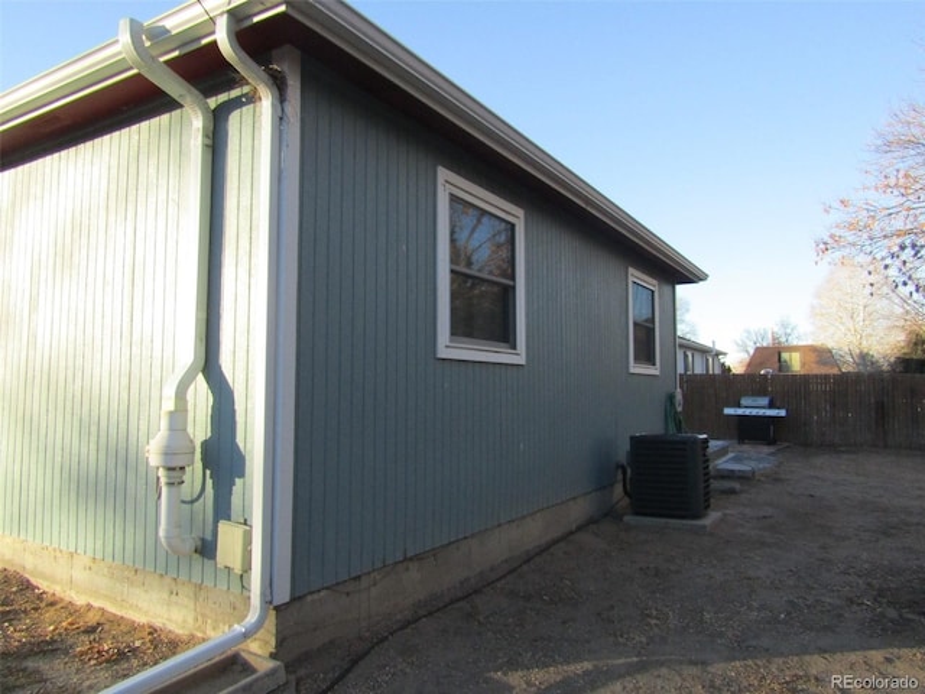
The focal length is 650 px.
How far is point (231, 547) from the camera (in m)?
3.09
